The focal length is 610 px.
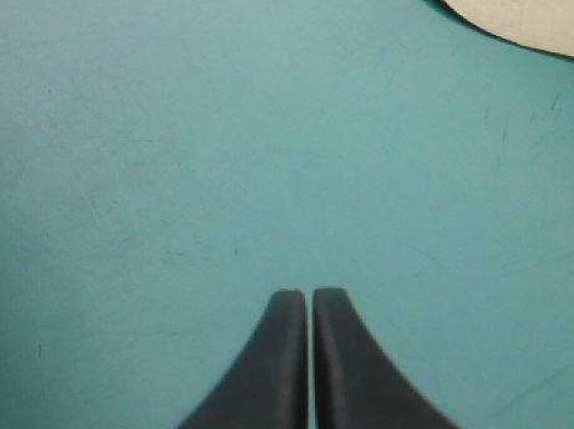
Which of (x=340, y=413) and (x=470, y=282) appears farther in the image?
(x=470, y=282)

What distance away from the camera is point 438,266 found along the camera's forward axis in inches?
12.80

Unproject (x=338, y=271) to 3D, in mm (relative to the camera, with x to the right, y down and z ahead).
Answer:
(26, 29, 317)

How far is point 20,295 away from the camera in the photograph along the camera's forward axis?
29.4cm

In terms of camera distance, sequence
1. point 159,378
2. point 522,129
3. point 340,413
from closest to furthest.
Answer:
point 340,413 < point 159,378 < point 522,129

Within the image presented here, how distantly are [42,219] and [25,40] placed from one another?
0.452 feet

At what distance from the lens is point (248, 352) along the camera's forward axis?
93 millimetres

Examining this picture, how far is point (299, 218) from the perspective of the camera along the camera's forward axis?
0.333 m

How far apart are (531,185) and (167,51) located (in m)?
0.240

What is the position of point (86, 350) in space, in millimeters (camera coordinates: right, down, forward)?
(-89, 60, 283)

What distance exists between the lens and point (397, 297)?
1.026ft

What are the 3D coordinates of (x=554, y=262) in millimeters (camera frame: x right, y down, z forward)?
(145, 26, 334)

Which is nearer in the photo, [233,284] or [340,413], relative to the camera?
[340,413]

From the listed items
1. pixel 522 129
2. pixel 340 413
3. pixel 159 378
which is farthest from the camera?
pixel 522 129

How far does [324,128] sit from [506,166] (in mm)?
112

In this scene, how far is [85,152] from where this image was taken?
342 millimetres

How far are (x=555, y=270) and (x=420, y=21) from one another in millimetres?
206

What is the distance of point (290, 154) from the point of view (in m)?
0.356

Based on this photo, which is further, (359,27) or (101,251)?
(359,27)

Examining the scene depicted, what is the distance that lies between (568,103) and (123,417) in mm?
330

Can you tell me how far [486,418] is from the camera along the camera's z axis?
0.935ft

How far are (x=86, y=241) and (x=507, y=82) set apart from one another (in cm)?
28.6

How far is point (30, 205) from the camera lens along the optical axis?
12.62 inches
